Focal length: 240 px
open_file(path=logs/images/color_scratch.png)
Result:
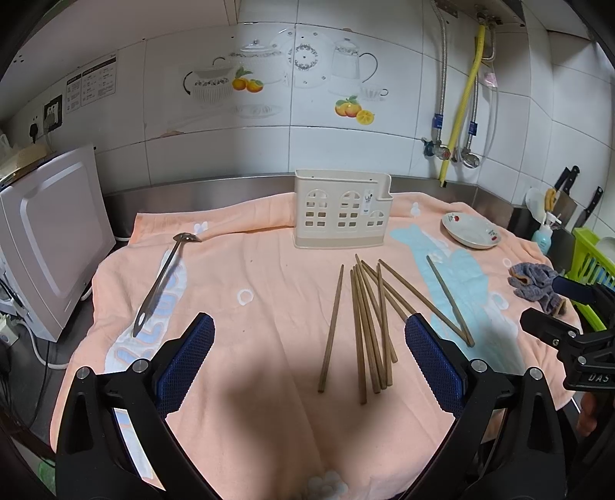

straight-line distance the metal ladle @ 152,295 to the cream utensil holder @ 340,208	35.8 cm
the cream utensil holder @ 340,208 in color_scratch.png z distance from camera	42.7 cm
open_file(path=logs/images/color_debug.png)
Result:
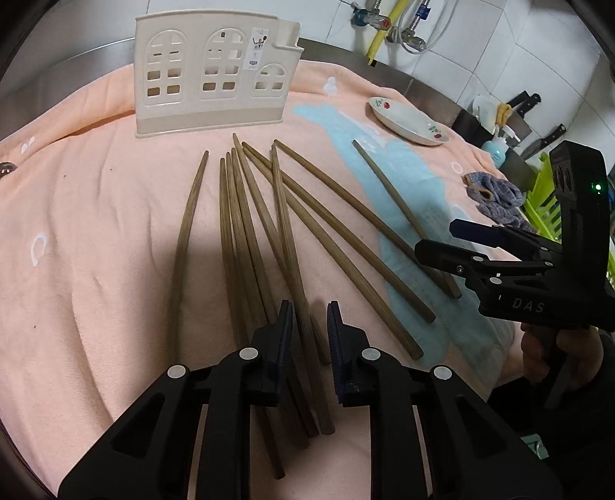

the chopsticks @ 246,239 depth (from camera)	15.4 cm
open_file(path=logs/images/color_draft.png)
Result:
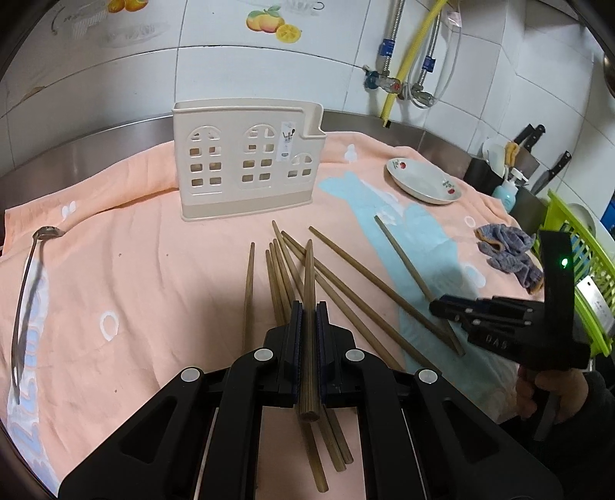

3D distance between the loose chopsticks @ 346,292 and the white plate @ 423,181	41.1 cm
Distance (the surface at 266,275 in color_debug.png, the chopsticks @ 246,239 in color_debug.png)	3.0 cm
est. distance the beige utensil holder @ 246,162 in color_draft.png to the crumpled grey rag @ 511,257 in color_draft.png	46.7 cm
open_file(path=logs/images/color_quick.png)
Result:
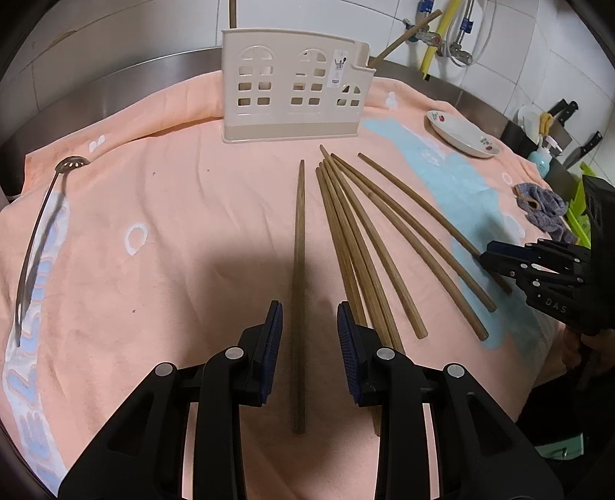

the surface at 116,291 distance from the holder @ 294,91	26.2 cm
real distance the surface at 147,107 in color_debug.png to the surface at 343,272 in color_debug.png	25.4 cm
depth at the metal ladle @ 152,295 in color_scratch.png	30.7 cm
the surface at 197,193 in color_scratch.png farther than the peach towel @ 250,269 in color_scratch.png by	7.1 cm
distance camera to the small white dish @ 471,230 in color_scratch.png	56.7 cm
